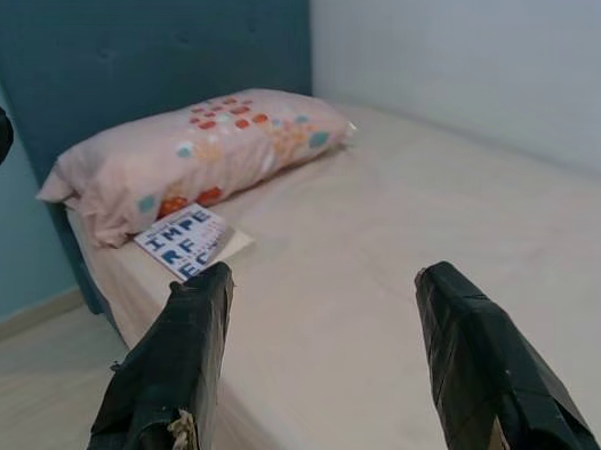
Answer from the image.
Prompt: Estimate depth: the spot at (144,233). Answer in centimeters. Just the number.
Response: 86.0

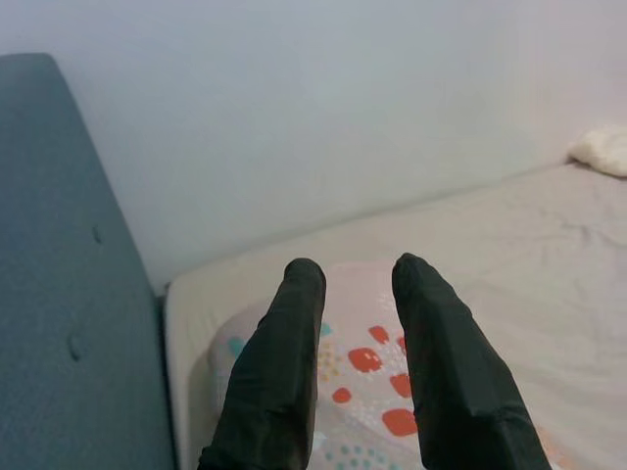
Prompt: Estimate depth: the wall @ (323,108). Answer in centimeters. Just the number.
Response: 80.4

